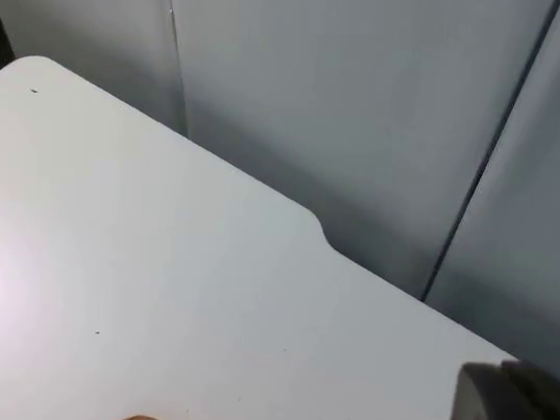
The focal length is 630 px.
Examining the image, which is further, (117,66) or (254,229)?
(117,66)

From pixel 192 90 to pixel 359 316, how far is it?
1.199 ft

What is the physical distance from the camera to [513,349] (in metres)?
0.752

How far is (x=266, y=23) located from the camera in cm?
65.1

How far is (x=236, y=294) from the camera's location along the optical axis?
686 millimetres

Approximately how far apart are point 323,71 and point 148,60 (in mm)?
305

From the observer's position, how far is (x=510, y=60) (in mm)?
499

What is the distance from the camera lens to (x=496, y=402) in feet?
0.330

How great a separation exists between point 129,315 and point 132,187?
17.7cm

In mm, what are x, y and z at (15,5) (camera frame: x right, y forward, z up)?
(-406, 982, 313)

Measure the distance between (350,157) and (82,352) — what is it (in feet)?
1.151

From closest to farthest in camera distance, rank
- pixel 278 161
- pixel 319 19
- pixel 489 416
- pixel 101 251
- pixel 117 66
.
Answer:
pixel 489 416, pixel 319 19, pixel 101 251, pixel 278 161, pixel 117 66

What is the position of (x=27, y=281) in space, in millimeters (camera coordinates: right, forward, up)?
(-274, 683, -78)

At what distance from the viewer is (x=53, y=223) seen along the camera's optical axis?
0.732 meters

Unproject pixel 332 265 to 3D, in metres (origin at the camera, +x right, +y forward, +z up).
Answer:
(0.059, 0.716, -0.062)

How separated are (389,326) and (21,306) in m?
0.390

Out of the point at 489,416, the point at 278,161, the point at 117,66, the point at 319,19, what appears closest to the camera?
the point at 489,416

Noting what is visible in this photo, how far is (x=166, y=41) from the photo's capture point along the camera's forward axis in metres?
0.790

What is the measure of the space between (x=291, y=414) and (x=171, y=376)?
0.124m

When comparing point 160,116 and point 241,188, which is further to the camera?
point 160,116

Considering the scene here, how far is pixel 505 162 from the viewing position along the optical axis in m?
0.566

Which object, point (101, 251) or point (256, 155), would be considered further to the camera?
point (256, 155)

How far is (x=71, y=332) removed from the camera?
0.649m
